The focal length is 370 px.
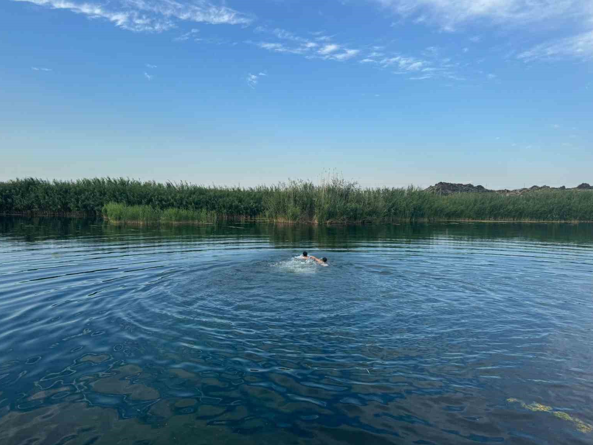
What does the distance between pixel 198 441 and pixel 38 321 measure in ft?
20.3

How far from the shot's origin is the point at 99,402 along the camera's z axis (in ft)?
16.9

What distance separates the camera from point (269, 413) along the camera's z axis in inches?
193

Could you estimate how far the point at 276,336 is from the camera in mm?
7451

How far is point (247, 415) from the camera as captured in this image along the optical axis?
4868 mm

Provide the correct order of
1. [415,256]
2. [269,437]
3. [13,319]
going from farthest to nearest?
[415,256] > [13,319] > [269,437]

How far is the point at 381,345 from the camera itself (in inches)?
280

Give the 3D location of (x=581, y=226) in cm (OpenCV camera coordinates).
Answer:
(3679, 60, 4700)

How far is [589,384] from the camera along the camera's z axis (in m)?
5.76

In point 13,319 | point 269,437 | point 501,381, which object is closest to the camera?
point 269,437

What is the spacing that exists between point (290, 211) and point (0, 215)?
40845 millimetres

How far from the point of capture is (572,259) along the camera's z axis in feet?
60.5

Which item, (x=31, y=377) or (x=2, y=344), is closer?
(x=31, y=377)

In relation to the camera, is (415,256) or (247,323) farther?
(415,256)

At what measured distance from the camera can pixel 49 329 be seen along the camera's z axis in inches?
312

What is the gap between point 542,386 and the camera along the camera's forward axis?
5685 millimetres

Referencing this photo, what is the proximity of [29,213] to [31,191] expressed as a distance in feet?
10.5

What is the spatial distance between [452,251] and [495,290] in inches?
376

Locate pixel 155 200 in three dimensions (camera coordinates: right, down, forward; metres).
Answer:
(-19.09, -2.88, 49.73)

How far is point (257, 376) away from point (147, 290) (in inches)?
261

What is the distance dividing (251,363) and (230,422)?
5.12 ft

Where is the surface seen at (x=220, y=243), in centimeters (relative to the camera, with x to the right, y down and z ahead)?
(-482, 133, 2325)
